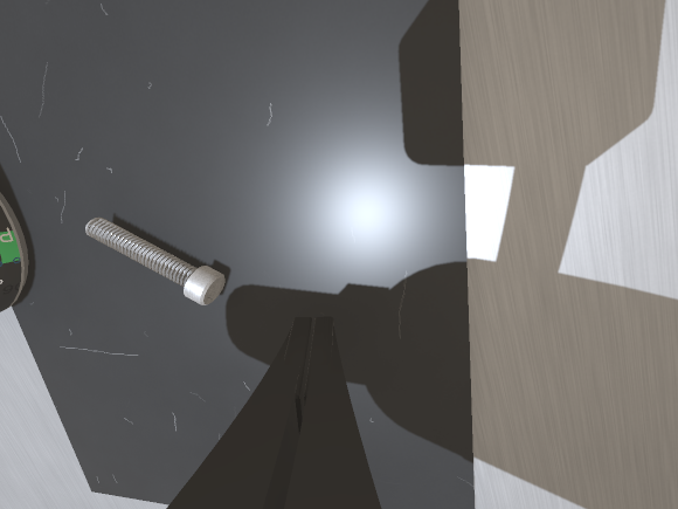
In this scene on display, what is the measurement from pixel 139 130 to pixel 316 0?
0.071 m

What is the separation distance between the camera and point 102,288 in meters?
0.126

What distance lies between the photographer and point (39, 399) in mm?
164

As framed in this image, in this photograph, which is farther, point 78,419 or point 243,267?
point 78,419

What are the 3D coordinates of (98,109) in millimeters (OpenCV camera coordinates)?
(-83, -50, 103)

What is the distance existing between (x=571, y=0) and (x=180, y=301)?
14.9 cm

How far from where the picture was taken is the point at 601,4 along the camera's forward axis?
65mm

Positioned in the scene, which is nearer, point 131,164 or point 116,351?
point 131,164

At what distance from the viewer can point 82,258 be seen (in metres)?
0.124

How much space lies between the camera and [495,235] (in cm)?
8.4

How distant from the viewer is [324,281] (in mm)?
100

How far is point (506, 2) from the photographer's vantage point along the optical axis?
0.228ft

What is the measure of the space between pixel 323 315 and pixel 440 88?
78mm

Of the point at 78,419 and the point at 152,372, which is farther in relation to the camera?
the point at 78,419

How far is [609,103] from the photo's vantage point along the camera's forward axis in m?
0.070

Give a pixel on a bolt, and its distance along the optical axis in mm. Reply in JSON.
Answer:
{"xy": [159, 261], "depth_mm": 104}

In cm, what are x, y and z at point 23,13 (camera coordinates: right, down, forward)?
(-10.5, -8.0, 10.1)

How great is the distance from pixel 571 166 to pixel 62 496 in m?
0.306
